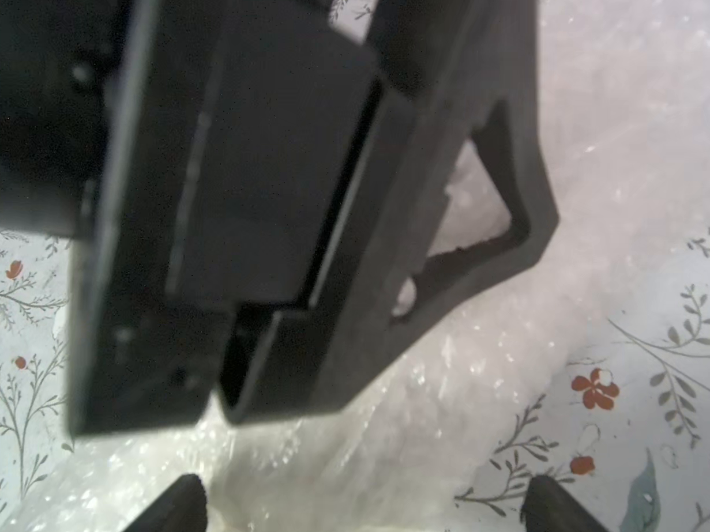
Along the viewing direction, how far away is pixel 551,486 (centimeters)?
I'd say 8.6 cm.
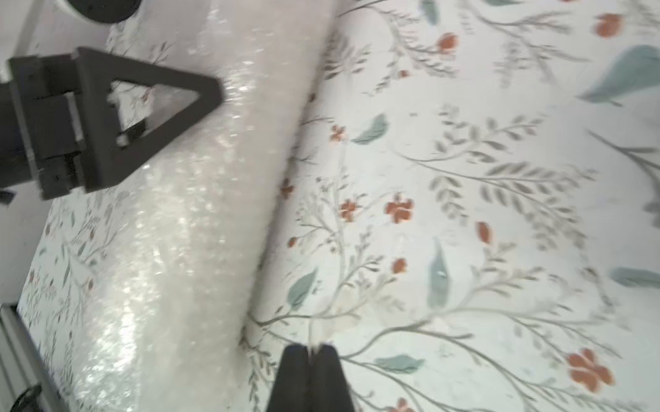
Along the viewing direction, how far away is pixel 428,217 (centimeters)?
I'd say 23.4 cm.
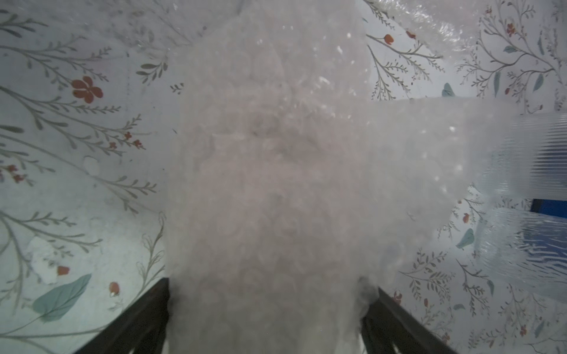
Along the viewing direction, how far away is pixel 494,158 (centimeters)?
I'd say 22.1 cm.
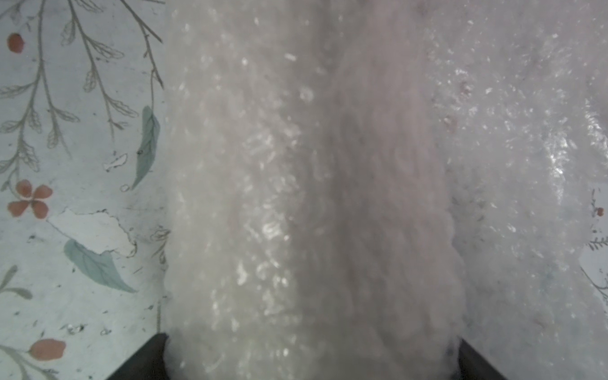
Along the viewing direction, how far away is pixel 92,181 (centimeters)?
I'd say 12.9 cm.
